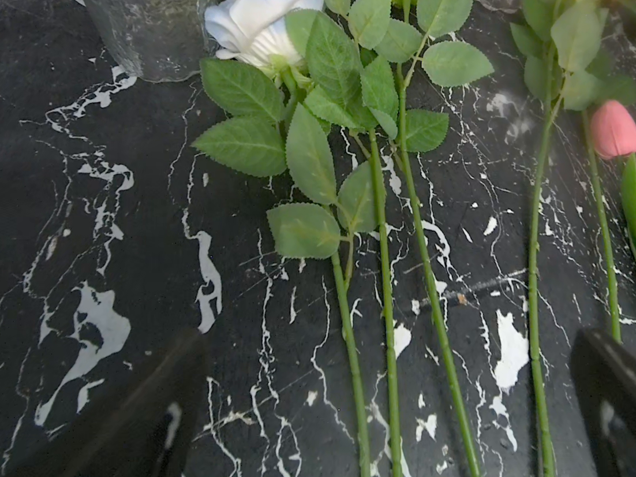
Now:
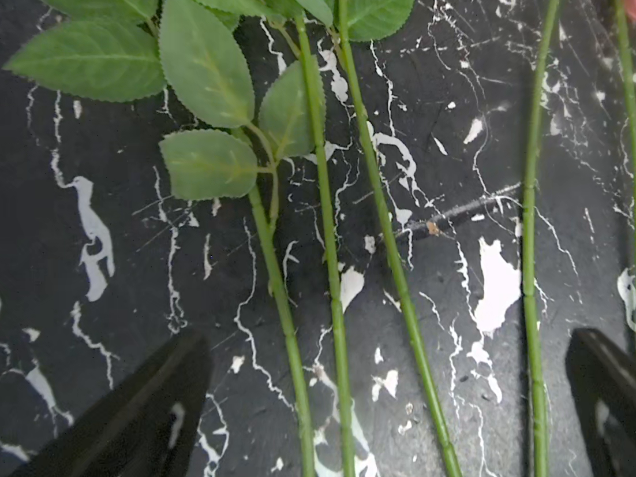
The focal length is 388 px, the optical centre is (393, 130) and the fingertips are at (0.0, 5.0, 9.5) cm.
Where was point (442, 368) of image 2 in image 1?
[471, 416]
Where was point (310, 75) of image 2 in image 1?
[376, 172]
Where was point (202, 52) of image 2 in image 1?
[312, 148]
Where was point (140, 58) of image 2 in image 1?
[273, 148]
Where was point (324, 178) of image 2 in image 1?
[385, 250]
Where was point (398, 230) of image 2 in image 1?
[438, 297]
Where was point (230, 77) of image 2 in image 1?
[325, 167]
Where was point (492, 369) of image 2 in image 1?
[508, 421]
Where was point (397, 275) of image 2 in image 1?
[440, 333]
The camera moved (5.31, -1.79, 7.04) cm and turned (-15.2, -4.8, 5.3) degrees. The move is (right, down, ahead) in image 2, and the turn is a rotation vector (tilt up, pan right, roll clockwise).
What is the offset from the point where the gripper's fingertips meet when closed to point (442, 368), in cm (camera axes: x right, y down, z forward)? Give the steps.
In image 1: (471, 416)
Lens distortion: small
With the camera's turn undone = (471, 416) rotated by (15.2, 4.8, -5.3) degrees = (511, 276)
Shift in y = 276 - 368 = -92 px
Pixels from centre = 276 - 130 = 146 px
Depth = (focal length * move down - pixels from centre * move ahead) / shift = (388 * (-1.79) - 146 * 7.04) / (-92) = (-694.52 - 1027.84) / (-92) = -1722.36 / (-92) = 18.7 cm
Right of the camera ≈ 2.4 cm
Down from the camera ≈ 10.8 cm
Offset = (right, down, depth) - fingertips = (2.4, 10.8, 18.7) - (0.0, 5.0, 9.5) = (2.4, 5.8, 9.2) cm
Between the fingers? no
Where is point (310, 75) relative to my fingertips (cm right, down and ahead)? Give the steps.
In image 1: (376, 172)
Lens distortion: small
With the camera's turn undone = (376, 172) rotated by (15.2, 4.8, -5.3) degrees = (408, 68)
Shift in x = 408 - 310 = 98 px
Pixels from centre = 408 - 393 = 15 px
Depth = (focal length * move right - pixels from centre * move ahead) / shift = (388 * 5.31 - 15 * 7.04) / 98 = (2060.28 - 105.6) / 98 = 1954.68 / 98 = 19.9 cm
Right of the camera ≈ -4.2 cm
Down from the camera ≈ -2.6 cm
Offset = (right, down, depth) - fingertips = (-4.2, -2.6, 19.9) - (0.0, 5.0, 9.5) = (-4.2, -7.6, 10.4) cm
Between the fingers? no
